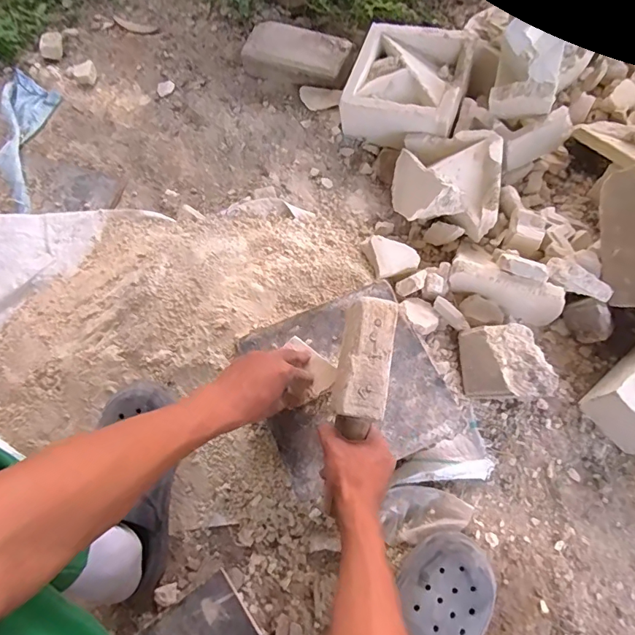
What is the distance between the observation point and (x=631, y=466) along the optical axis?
64.7 centimetres

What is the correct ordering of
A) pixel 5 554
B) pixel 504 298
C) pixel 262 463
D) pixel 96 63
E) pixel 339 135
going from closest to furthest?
1. pixel 5 554
2. pixel 262 463
3. pixel 504 298
4. pixel 339 135
5. pixel 96 63

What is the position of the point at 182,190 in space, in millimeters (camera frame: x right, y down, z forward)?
(-255, -239, 843)

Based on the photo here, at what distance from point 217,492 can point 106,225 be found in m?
0.50

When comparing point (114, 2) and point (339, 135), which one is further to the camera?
point (114, 2)

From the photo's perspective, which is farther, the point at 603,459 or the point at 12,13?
the point at 12,13

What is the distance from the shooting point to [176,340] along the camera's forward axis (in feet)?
2.13

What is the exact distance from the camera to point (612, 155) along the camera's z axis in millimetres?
783

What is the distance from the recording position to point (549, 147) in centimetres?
78.4

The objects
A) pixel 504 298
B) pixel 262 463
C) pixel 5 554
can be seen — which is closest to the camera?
pixel 5 554

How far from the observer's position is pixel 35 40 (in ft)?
3.25

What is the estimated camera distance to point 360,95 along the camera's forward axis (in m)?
0.79

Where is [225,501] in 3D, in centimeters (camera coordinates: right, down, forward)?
(-12.7, 25.5, 62.1)

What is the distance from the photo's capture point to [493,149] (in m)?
0.72

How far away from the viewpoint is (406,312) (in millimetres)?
689

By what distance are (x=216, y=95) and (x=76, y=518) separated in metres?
0.87

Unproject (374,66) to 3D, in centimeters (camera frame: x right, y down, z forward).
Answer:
(10.7, -47.1, 83.6)

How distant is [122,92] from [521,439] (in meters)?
1.00

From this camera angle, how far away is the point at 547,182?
33.31 inches

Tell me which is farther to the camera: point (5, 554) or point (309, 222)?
point (309, 222)

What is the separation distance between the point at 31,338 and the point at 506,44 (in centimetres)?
89.2

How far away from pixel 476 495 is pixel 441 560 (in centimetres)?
12.0

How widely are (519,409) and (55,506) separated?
24.41 inches
